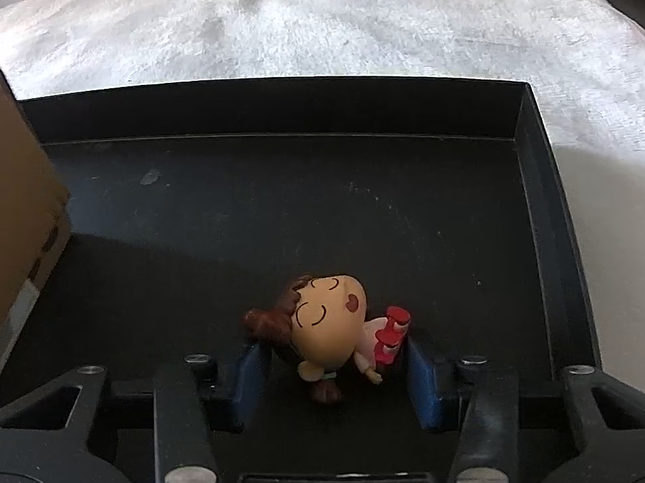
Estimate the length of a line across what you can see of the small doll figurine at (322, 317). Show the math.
Physical size ≈ 3.6 cm
Edges: (289, 284), (383, 378)
Size in the image = √((383 − 289)² + (378 − 284)²) = 133 px
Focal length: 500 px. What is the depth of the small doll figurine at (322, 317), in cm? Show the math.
Depth = focal length × physical size ÷ size in the image = 500 × 3.6 ÷ 133 = 13.5 cm
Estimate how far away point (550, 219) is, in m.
0.177
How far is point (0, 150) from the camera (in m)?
0.154
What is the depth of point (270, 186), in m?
0.226
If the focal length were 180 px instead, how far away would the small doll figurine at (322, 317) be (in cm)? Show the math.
Depth = focal length × physical size ÷ size in the image = 180 × 3.6 ÷ 133 = 4.9 cm
